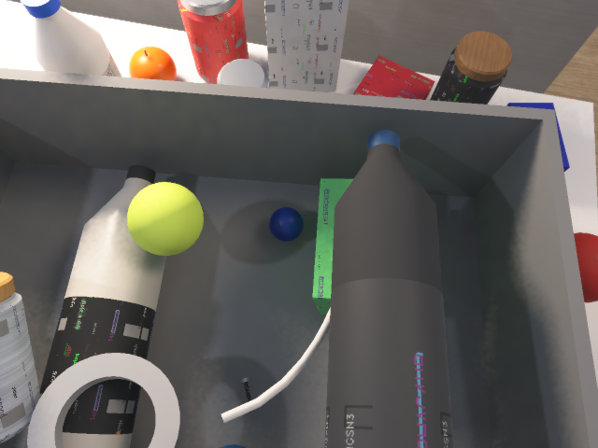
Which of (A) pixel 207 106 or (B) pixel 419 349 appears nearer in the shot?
(B) pixel 419 349

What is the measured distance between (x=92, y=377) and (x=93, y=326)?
0.172 feet

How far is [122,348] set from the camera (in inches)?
16.63

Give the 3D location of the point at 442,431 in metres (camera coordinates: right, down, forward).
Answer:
(0.092, 0.134, 0.295)

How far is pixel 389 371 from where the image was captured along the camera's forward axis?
0.988ft

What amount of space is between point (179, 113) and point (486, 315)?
38.9cm

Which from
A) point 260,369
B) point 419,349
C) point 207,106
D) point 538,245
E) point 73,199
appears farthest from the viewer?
point 73,199

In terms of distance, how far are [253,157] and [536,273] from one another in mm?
309

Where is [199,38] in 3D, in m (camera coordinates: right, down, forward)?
(-0.118, -0.221, 0.545)

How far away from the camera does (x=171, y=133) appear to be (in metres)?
0.484

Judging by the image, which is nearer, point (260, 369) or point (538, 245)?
point (538, 245)

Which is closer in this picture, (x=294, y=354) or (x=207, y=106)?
(x=207, y=106)

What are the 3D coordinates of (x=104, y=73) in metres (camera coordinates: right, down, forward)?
(-0.204, -0.158, 0.480)

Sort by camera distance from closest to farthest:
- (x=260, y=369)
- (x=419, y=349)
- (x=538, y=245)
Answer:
1. (x=419, y=349)
2. (x=538, y=245)
3. (x=260, y=369)

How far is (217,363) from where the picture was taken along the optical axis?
49.1cm

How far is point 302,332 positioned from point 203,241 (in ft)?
0.518

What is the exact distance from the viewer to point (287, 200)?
0.563 meters

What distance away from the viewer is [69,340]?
413 millimetres

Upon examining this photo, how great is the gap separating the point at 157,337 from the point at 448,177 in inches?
14.68

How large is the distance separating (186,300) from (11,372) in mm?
190

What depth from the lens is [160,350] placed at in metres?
0.494

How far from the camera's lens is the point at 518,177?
454mm

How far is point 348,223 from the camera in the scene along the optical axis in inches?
14.42
